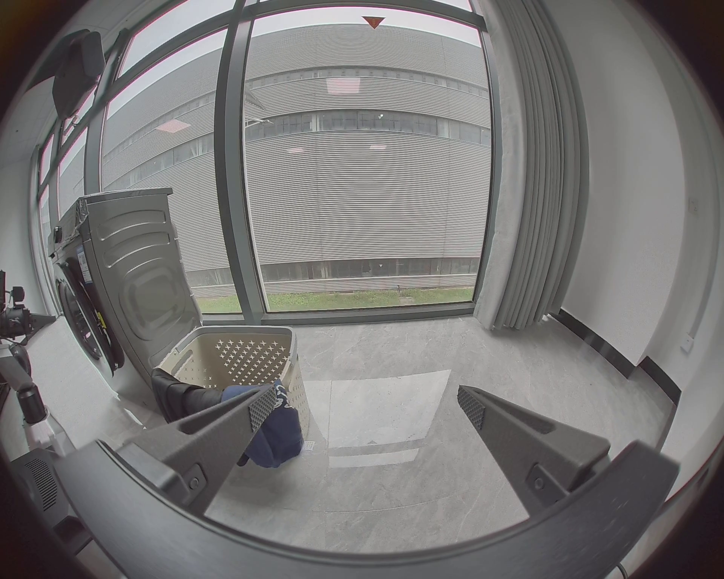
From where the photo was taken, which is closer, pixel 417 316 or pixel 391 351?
pixel 391 351

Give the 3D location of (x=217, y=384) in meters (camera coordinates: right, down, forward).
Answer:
(-0.523, 0.345, 0.565)

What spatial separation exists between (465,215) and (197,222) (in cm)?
161.3

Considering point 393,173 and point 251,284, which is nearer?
point 393,173

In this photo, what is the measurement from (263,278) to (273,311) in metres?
0.231

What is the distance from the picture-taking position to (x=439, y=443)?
0.514m

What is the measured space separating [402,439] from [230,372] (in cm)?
64.6

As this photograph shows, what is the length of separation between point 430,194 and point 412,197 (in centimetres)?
11.0

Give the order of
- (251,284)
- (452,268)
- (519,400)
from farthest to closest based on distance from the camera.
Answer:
(452,268), (251,284), (519,400)

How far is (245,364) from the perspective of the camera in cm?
59.4

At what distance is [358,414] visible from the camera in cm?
64.0

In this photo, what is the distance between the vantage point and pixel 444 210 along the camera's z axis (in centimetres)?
104.3

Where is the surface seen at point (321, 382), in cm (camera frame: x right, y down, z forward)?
(-17.3, 39.6, 77.5)

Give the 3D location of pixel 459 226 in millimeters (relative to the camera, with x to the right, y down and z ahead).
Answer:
(587, -380, 1090)

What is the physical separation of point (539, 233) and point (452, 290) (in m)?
0.643

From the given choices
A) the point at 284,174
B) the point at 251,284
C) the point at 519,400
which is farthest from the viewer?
the point at 251,284

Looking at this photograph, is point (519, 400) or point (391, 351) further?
point (391, 351)

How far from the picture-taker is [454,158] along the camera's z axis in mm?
922

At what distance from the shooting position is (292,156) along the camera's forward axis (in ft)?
2.827

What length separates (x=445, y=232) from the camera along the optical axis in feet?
3.607

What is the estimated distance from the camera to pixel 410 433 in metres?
0.560

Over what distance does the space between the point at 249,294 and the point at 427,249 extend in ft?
3.494

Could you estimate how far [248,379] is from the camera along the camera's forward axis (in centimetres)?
62.3
